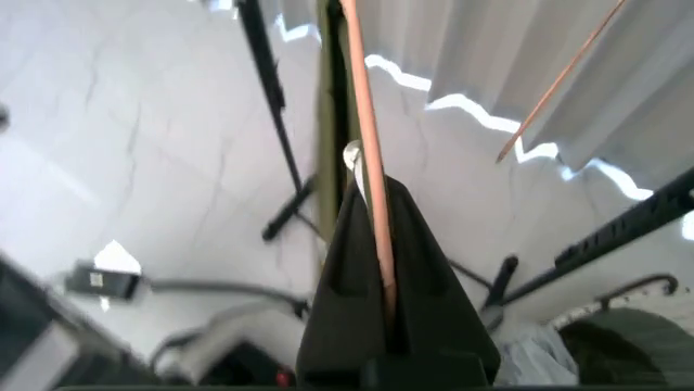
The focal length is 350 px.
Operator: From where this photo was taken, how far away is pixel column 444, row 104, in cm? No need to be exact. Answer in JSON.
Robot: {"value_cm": 144}
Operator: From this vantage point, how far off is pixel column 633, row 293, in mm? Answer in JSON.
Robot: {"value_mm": 596}
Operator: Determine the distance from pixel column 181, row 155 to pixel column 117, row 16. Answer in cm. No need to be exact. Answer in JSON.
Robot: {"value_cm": 101}
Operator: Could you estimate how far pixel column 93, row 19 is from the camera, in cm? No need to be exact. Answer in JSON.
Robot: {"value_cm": 176}
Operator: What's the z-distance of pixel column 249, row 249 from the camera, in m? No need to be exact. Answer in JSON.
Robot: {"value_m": 1.19}
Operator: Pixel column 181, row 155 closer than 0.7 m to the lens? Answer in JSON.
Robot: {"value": false}
